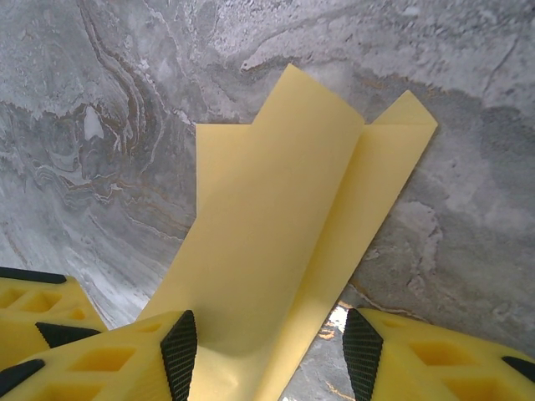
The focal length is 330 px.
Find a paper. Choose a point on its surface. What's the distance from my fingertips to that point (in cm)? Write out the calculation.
Where the fingertips would meet: at (272, 324), depth ≈ 9.3 cm
Paper: at (236, 271), depth ≈ 9.6 cm
Ahead = object depth - fingertip depth = 9.6 - 9.3 = 0.3 cm
Right of the fingertips ≈ -1.0 cm
Down from the fingertips ≈ -1.5 cm
Total distance = √(ahead² + right² + down²) = √(0.3² + (-1.0)² + (-1.5)²) = 1.8 cm
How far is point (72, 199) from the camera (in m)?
0.203
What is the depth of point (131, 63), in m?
0.143
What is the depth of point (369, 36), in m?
0.080
